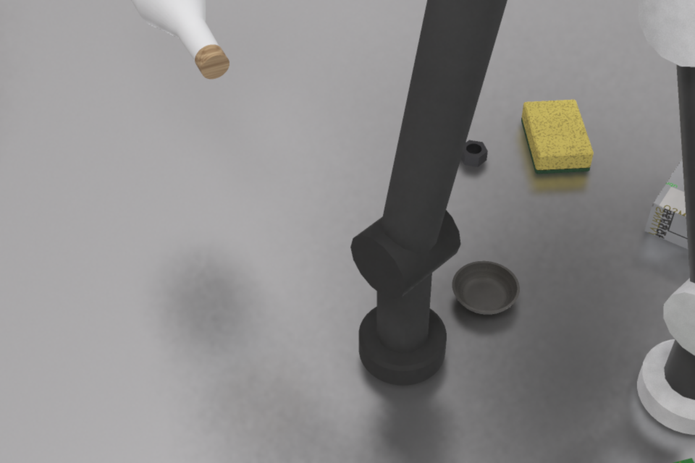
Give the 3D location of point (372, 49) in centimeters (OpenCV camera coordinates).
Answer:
(3.8, -27.8, 144.5)

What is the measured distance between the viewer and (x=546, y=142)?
4.082ft

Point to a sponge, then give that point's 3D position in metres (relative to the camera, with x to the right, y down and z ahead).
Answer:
(556, 137), at (0.276, -0.125, 1.250)

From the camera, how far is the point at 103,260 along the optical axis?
3.818 ft

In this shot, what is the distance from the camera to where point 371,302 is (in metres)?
1.109

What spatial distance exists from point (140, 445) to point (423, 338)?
31.7 cm

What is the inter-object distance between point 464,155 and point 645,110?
0.934 feet

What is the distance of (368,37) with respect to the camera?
1.466m

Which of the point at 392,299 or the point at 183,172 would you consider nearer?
the point at 392,299

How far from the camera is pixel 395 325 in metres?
0.983

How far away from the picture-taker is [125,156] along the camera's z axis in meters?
1.292

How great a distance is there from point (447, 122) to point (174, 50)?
81.0cm

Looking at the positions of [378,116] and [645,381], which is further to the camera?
[378,116]

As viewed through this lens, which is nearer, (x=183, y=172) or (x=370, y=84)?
(x=183, y=172)

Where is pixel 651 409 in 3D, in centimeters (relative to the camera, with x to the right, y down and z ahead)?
(31.7, 18.6, 98.9)

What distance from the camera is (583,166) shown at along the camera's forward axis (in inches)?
48.96

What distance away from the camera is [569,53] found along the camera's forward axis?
142.7 cm

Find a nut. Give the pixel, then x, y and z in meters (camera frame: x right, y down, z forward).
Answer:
(474, 158), at (0.168, -0.097, 1.252)

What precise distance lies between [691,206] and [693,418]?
0.252 metres
